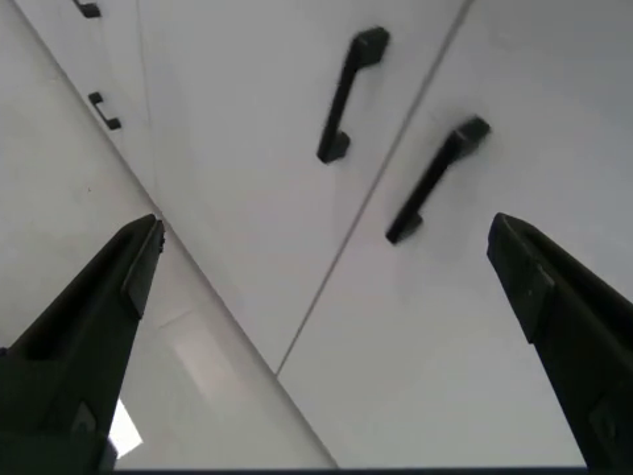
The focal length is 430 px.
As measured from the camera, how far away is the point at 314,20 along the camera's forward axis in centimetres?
30.5

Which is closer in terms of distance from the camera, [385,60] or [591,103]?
[591,103]

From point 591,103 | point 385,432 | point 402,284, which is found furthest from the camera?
point 385,432

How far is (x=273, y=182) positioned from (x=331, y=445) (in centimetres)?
41.5

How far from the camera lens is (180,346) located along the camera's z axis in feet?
2.62

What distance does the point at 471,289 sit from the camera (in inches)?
11.49

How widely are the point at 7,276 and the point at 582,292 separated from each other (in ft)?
3.17

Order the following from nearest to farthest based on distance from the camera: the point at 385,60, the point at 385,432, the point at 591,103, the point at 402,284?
the point at 591,103, the point at 385,60, the point at 402,284, the point at 385,432

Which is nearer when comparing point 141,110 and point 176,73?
point 176,73

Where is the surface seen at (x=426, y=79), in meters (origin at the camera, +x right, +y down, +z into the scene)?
(0.064, -0.092, 0.255)

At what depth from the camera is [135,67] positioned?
0.65 meters

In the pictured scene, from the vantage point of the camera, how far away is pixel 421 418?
1.330ft

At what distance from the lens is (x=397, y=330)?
379mm

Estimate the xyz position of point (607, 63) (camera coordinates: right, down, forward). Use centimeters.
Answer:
(12.0, -7.2, 18.1)

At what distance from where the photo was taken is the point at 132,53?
2.059ft

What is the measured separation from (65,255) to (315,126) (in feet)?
2.32

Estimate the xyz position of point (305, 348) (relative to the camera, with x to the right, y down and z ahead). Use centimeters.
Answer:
(-1.6, 14.9, 57.2)

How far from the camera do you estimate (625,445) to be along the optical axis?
7.3cm

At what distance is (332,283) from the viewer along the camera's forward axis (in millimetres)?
440

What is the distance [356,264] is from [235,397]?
0.50m

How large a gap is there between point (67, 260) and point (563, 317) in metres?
0.92

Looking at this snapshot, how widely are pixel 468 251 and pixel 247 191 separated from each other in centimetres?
30.0

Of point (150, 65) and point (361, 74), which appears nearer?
point (361, 74)
